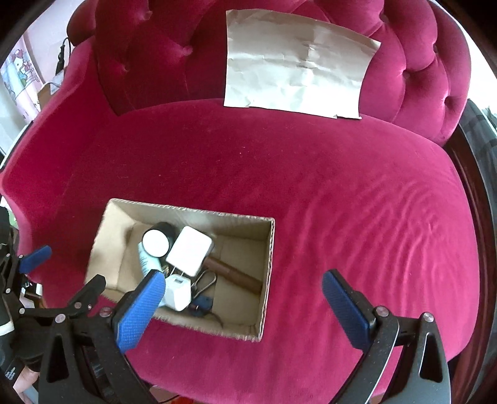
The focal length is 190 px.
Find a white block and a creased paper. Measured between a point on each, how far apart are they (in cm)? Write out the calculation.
White block: pixel (189, 250), depth ~ 21.5 cm
Creased paper: pixel (295, 59), depth ~ 28.4 cm
Difference in the image plane ~ 39.7 cm
Depth difference = 28.4 - 21.5 = 6.9 cm
Straight-line distance = sqrt(difference in the image plane**2 + depth difference**2) = sqrt(39.7**2 + 6.9**2) = 40.3 cm
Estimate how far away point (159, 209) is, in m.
0.200
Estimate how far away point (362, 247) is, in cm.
23.1
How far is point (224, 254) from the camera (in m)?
0.235
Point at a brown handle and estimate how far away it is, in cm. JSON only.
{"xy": [233, 275], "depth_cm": 21.0}
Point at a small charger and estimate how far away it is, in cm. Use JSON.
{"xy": [177, 291], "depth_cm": 18.5}
